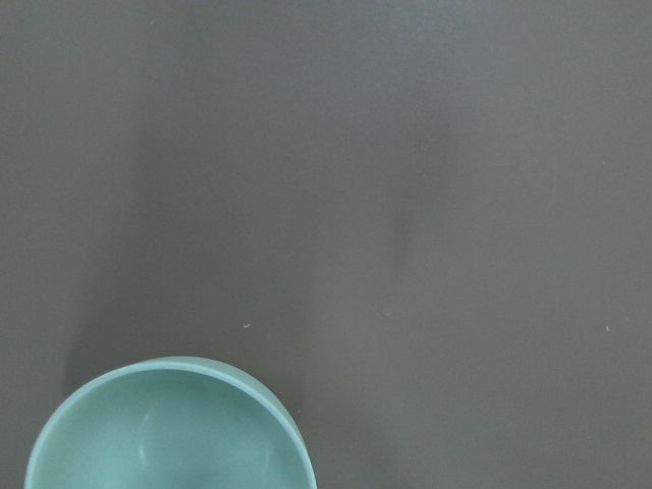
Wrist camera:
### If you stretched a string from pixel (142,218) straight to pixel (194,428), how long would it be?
4.7 inches

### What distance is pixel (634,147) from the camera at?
10.2 inches

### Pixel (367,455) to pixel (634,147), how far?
9.1 inches

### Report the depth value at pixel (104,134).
10.3 inches

